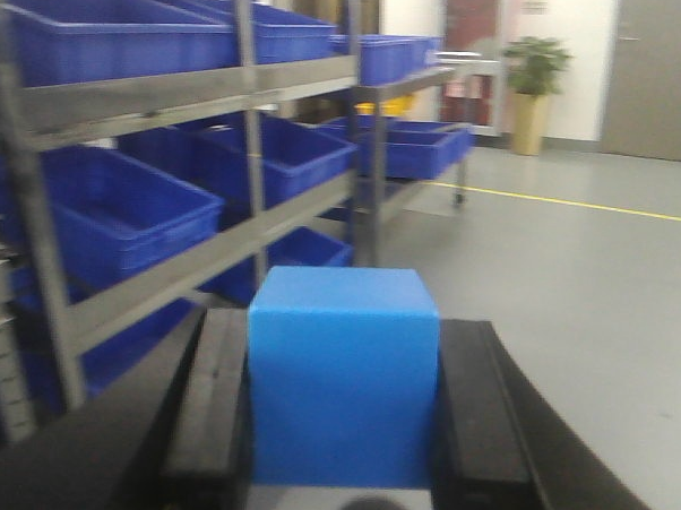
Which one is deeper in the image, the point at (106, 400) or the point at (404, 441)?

The point at (404, 441).

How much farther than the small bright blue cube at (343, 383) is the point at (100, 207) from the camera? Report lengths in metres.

Roughly 1.400m.

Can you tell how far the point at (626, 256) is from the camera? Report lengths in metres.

Roughly 3.190m.

